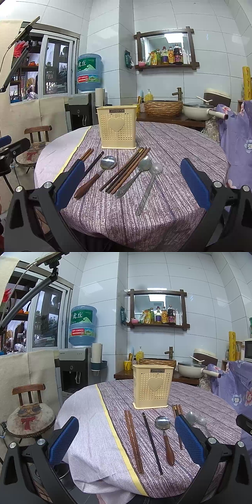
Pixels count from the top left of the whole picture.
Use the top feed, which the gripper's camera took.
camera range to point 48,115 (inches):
39
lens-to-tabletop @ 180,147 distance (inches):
17
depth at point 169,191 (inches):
8
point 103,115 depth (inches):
16
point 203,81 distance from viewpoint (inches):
42
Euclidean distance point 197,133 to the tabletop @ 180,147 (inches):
9
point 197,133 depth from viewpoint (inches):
22
